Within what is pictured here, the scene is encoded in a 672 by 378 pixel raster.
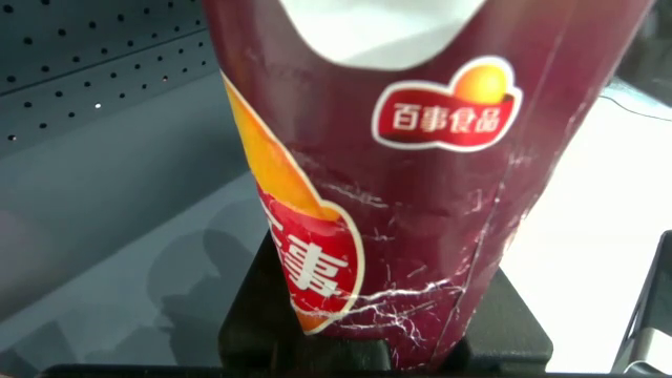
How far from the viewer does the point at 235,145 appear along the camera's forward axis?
1.161 ft
